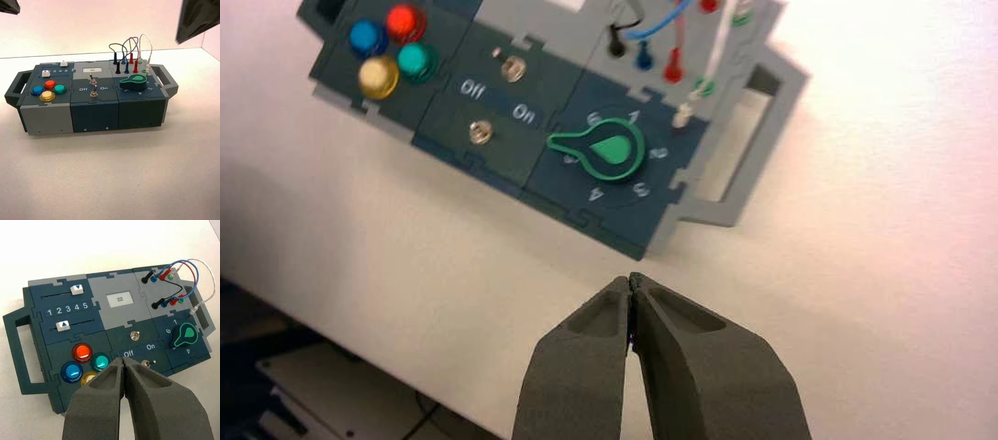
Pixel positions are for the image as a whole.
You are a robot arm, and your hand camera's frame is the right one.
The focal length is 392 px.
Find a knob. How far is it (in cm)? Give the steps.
Location: (610, 149)
Opposite edges: (591, 127), (606, 180)
Size in the image = √((606 - 591)² + (180 - 127)²) = 55 px
Actual size ≈ 3.7 cm
Depth = focal length · actual size / size in the image = 392 · 3.7 / 55 = 26.4 cm
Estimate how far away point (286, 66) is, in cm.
42.2
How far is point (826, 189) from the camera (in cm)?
34.3
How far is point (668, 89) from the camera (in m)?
0.280
